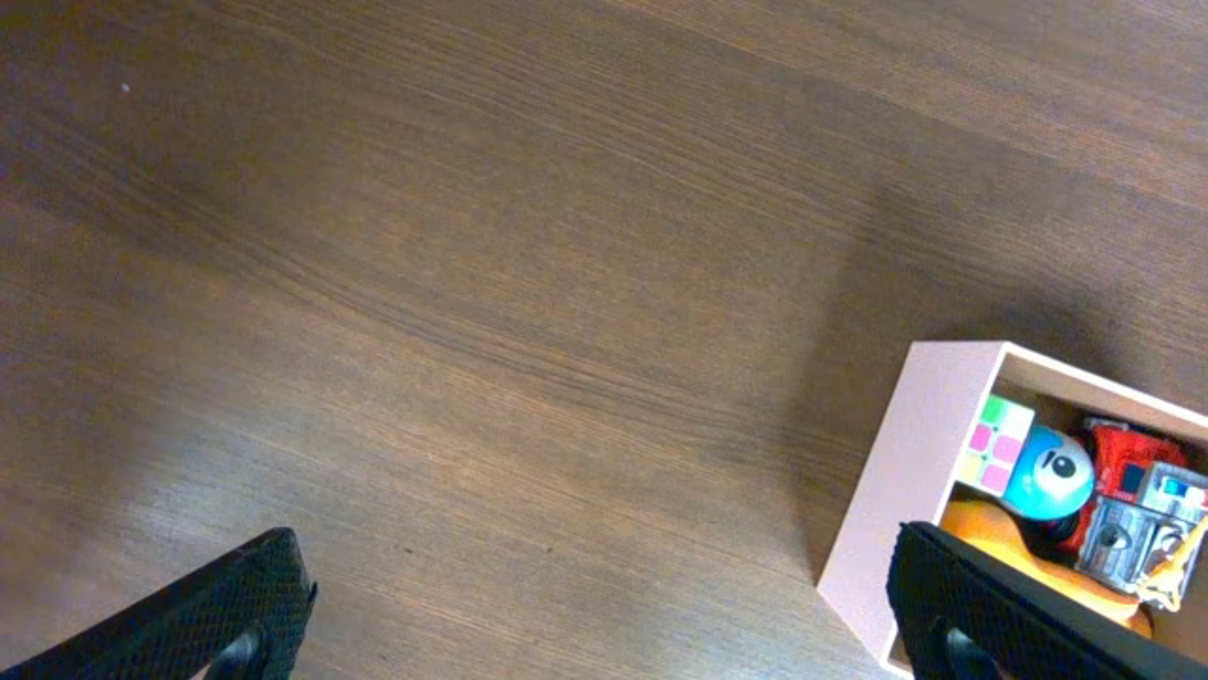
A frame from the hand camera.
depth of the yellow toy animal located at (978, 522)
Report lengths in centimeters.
The yellow toy animal located at (978, 522) has a depth from the camera of 37.3cm.

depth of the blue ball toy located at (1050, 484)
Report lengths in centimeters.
The blue ball toy located at (1050, 484) has a depth from the camera of 36.9cm.

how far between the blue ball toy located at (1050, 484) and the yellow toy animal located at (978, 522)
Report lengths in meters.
The distance from the blue ball toy located at (1050, 484) to the yellow toy animal located at (978, 522) is 0.048m.

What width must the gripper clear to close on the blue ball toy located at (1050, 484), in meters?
In reality, the blue ball toy located at (1050, 484) is 0.047m wide.

